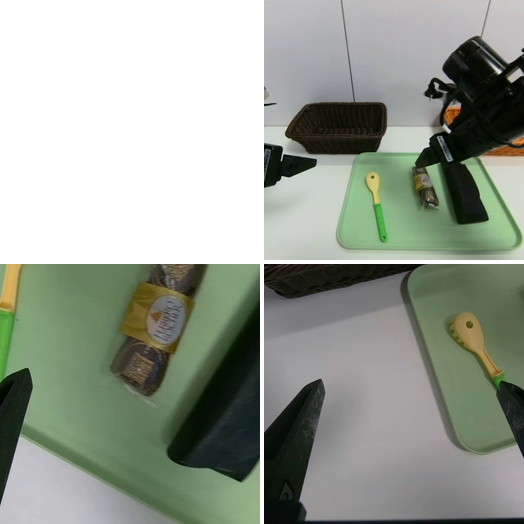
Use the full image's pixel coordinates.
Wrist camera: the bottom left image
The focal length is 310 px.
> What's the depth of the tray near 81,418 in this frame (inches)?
I'd say 10.7 in.
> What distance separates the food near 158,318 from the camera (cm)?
Looks like 22.6 cm.
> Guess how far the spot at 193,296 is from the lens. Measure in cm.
I'd say 23.1 cm.
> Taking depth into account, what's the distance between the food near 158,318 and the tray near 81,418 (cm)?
My estimate is 11.0 cm.
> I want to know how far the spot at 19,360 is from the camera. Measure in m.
That's 0.268 m.
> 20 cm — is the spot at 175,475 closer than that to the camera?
no
